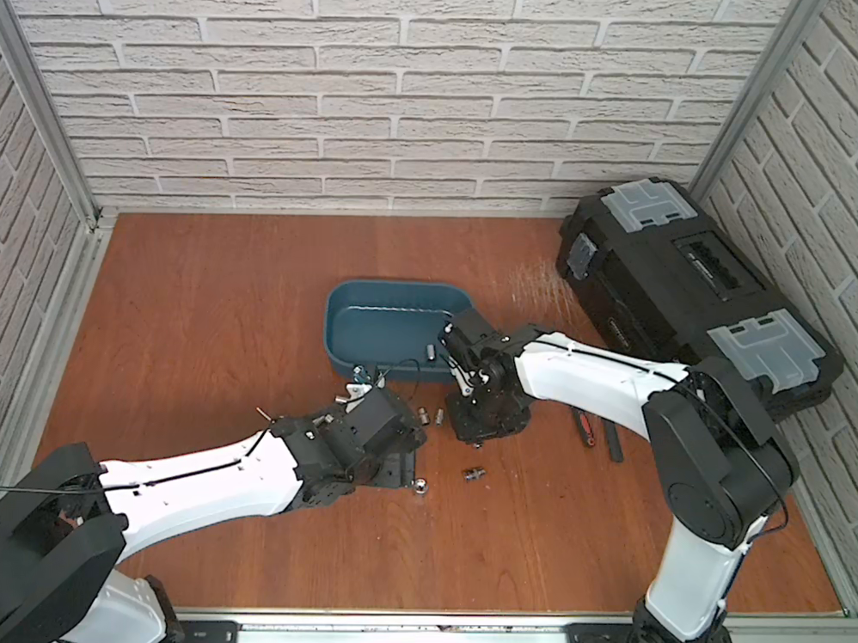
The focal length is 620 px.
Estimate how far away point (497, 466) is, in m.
0.914
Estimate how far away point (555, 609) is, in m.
0.793
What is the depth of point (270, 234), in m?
1.202
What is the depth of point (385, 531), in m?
0.855
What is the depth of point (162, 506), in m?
0.474
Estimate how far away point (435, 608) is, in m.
0.798
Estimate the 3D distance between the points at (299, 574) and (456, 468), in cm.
26.5
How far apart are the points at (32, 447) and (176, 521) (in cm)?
57.5
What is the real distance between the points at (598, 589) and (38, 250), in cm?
101.7
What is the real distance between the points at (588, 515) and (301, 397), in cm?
44.8
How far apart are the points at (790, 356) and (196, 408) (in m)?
0.838
